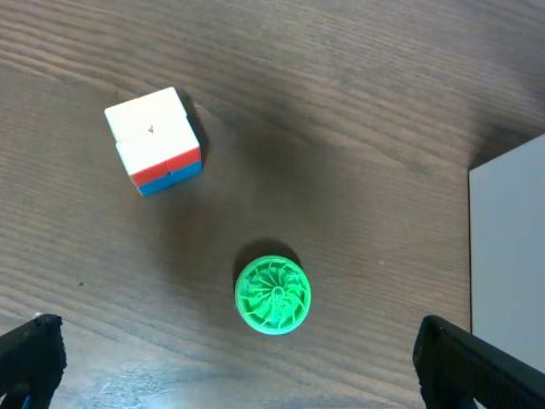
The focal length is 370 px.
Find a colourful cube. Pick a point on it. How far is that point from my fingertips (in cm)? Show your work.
Where the fingertips would meet: pixel (231, 335), depth ~ 9.5 cm
Colourful cube: pixel (157, 142), depth ~ 23.7 cm
Forward = object depth - fingertip depth = 23.7 - 9.5 = 14.2 cm
Right of the fingertips ~ -4.9 cm
Down from the fingertips ~ -7.4 cm
Straight-line distance = sqrt(forward**2 + right**2 + down**2) = sqrt(14.2**2 + (-4.9)**2 + (-7.4)**2) = 16.7 cm
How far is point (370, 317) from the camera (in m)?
0.274
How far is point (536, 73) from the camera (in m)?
0.349
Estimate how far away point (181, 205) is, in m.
0.282
